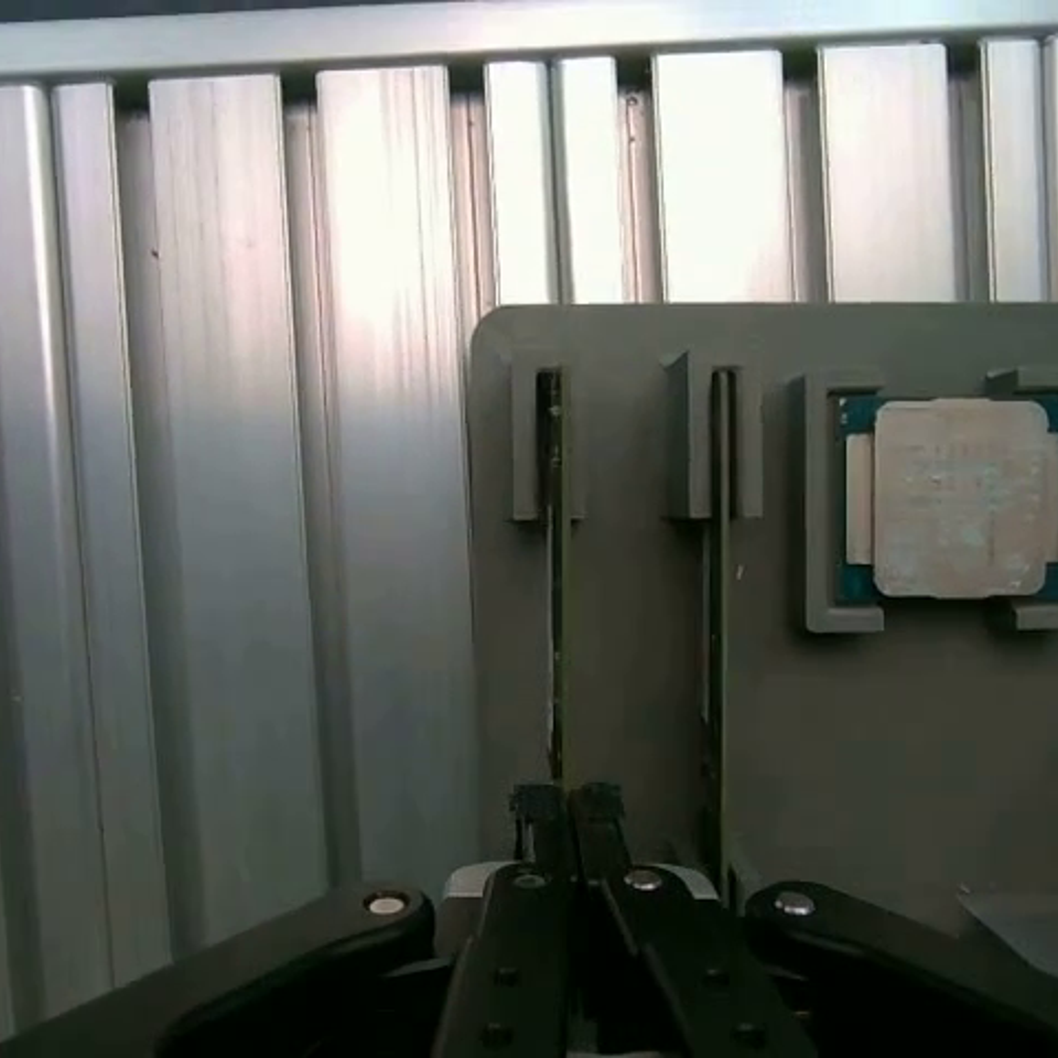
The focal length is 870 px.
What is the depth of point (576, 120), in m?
0.206
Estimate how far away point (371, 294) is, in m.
0.207
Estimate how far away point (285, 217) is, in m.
0.207
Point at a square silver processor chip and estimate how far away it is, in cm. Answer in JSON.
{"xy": [970, 472], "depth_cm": 18.7}
